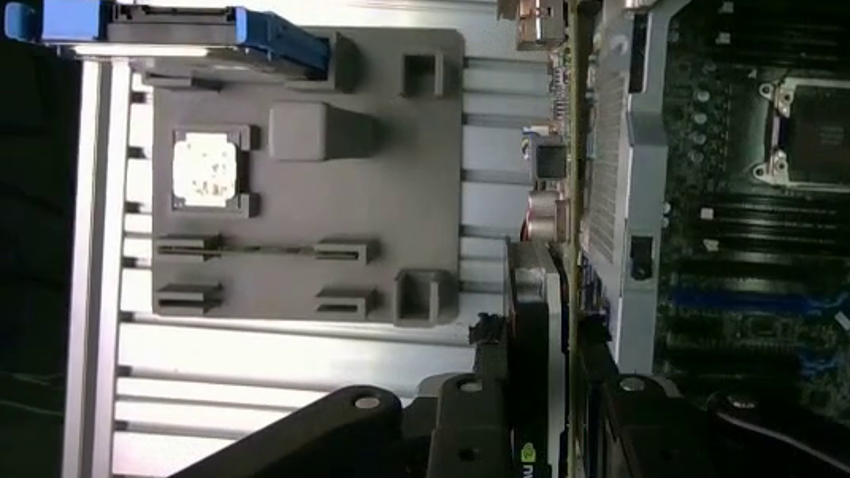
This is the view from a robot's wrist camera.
Input: If the image is split into two equal columns numbered 0 and 1 from the right, which holds the CPU socket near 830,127, column 1 or column 0?
Output: column 0
Input: Looking at this photo, which side of the CPU socket holds the processor chip near 202,156, right or left?
Output: left
Input: A crop window starts centred on the image; to bring it closer to the processor chip near 202,156, should it slide left or right?
Output: left
